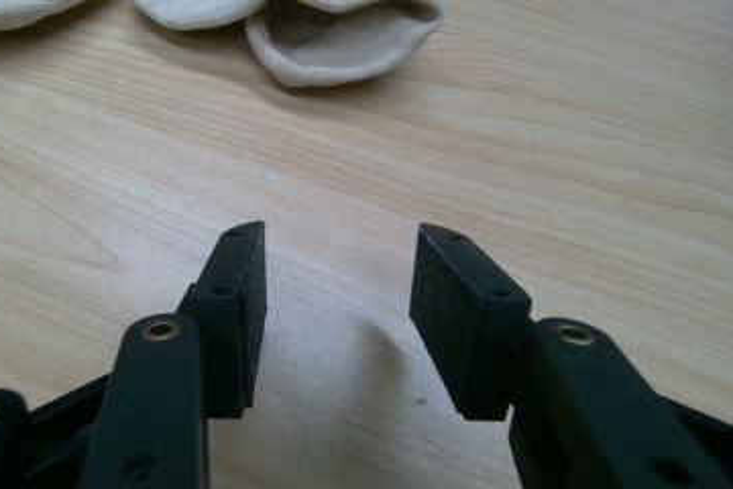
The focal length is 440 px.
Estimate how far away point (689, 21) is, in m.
0.236
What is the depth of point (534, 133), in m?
0.171
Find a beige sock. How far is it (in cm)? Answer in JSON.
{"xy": [328, 43], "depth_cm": 16.2}
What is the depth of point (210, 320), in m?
0.071
